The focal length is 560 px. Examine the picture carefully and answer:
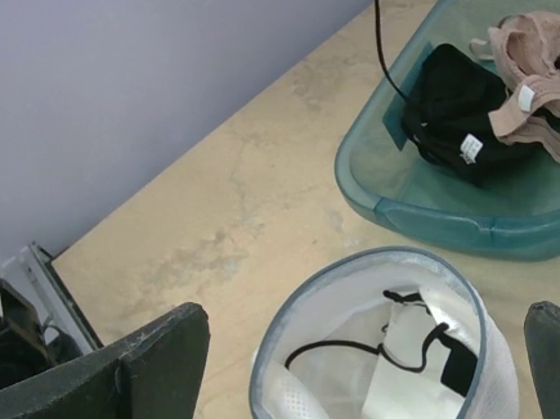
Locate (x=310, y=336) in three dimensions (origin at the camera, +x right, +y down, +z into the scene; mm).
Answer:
(22, 88, 386)

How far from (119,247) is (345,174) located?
340 mm

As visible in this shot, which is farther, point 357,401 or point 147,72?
point 147,72

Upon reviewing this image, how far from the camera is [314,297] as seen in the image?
14.22 inches

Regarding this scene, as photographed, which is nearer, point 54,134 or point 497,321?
point 497,321

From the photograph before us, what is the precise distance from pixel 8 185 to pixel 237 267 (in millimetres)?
327

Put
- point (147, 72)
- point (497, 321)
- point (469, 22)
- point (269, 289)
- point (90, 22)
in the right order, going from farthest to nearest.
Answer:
point (147, 72) > point (90, 22) > point (469, 22) > point (269, 289) > point (497, 321)

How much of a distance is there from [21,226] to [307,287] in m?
0.542

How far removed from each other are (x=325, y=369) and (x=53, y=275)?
45.1 cm

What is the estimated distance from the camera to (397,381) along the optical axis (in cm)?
41.6

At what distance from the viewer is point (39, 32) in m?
0.698

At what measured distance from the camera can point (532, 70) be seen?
51.4 cm

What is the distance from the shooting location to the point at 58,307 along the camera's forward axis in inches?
26.96

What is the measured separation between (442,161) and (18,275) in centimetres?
55.2

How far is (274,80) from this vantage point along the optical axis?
0.877m

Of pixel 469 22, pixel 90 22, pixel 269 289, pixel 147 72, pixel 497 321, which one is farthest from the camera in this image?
pixel 147 72

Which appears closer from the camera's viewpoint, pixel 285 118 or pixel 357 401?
pixel 357 401

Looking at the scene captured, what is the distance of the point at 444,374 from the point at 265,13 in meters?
0.652

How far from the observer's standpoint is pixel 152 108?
80.1 cm

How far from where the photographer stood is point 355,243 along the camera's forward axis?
1.818ft

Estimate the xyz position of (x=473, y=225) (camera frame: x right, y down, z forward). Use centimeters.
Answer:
(14.4, 1.1, 40.2)

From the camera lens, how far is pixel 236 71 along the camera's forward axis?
0.844 metres

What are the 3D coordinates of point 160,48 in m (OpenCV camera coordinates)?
(-0.149, -0.207, 0.774)
